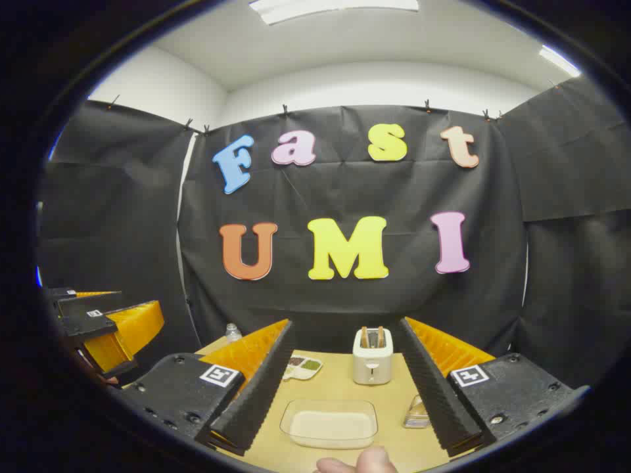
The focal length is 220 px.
* **depth offset point (252, 104) relative to point (205, 314):** 31.4 centimetres.
* **point (168, 207) → point (239, 145) length:** 53.8 centimetres.
* **dist point (252, 104) to point (205, 314):** 166.6 centimetres.
